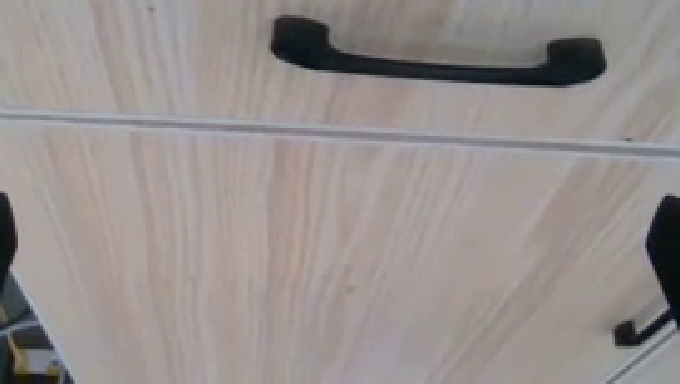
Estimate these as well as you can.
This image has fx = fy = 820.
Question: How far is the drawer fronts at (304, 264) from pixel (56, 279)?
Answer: I'd say 158 millimetres.

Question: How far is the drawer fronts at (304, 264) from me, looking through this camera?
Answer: It's about 490 millimetres away.

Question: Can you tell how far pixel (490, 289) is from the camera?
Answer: I'd say 517 millimetres.

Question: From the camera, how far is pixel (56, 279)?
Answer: Its depth is about 508 millimetres.

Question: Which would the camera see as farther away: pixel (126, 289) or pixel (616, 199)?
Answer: I'd go with pixel (126, 289).

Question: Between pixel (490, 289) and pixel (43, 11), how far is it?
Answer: I get 318 millimetres.

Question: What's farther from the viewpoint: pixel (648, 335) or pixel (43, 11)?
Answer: Pixel (648, 335) is further.

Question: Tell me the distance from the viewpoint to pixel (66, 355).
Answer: Around 619 millimetres.

